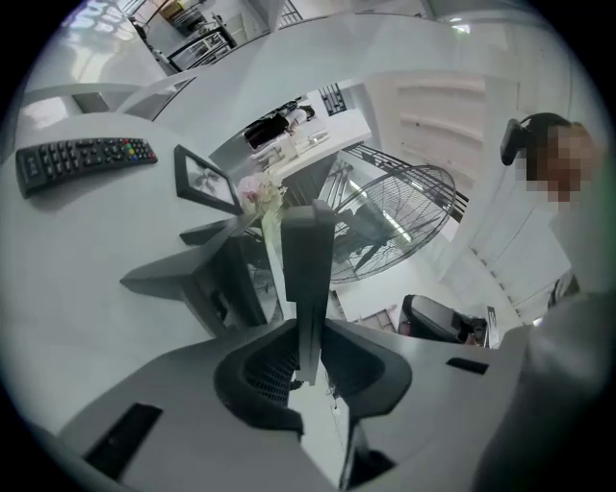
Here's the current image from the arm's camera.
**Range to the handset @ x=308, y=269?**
0.08 meters

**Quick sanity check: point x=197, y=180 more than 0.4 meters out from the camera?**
no

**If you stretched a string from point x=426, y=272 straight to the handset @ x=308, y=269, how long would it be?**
3.69 meters

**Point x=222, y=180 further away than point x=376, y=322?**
no

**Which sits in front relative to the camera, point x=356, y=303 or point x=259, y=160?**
point x=259, y=160

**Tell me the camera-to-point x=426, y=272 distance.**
2.63 meters

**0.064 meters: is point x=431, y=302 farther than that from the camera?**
yes

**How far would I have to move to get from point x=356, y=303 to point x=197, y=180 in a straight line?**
3.35 meters

